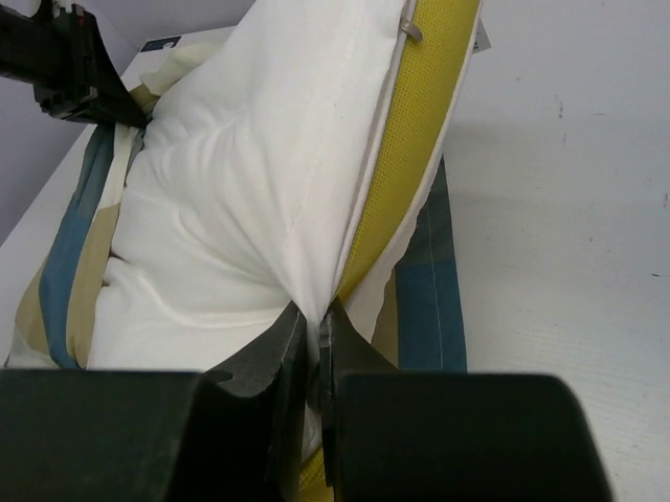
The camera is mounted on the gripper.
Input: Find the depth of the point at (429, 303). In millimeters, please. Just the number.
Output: 350
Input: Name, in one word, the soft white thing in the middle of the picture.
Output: Fabric
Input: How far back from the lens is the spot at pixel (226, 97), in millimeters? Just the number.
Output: 280
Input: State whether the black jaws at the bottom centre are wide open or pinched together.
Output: Pinched together
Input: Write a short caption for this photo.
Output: Black grippers holding up white and yellow fabric
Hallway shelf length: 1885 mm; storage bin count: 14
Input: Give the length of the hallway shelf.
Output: The hallway shelf is 1885 mm long.
